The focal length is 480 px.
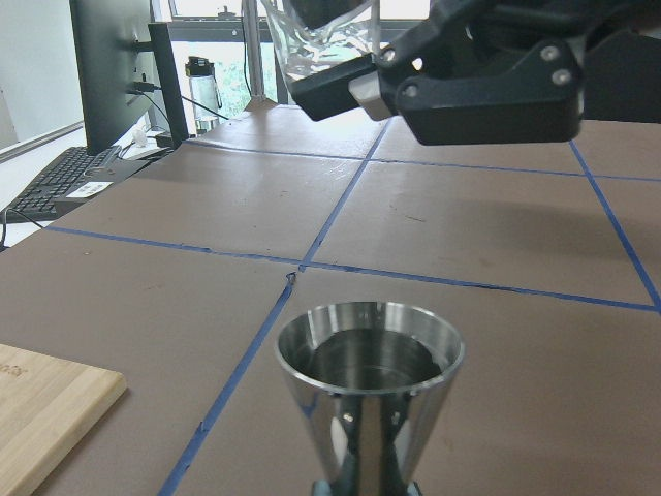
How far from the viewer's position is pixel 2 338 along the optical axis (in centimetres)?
48.1

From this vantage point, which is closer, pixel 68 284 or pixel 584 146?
pixel 68 284

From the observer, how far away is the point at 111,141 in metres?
0.93

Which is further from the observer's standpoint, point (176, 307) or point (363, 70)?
point (176, 307)

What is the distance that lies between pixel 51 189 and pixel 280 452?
3.036 ft

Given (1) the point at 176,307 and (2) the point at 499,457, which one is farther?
(1) the point at 176,307

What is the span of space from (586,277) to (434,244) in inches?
7.21

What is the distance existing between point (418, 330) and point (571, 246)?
0.53 metres

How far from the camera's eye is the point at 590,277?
0.56 meters

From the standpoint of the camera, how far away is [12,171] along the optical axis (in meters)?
1.20

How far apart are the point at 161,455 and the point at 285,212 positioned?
1.420 feet

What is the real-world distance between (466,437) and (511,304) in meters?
0.19

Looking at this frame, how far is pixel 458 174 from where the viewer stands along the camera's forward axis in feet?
2.82

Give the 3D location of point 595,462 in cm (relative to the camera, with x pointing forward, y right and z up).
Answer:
(35.0, 19.4, -15.5)

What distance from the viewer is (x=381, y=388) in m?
0.18

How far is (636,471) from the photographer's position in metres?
0.34

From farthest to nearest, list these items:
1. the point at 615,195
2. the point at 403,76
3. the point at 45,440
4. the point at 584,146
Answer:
the point at 584,146
the point at 615,195
the point at 45,440
the point at 403,76

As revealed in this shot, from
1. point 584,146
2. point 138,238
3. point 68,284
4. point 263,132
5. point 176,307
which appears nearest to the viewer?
point 176,307

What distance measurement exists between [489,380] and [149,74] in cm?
102.1

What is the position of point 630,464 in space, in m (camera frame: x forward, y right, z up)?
(0.348, 0.218, -0.156)

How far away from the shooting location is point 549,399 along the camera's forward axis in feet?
1.32

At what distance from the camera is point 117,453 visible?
362 millimetres

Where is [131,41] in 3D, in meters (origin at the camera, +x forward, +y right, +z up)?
(0.999, -0.415, 0.435)
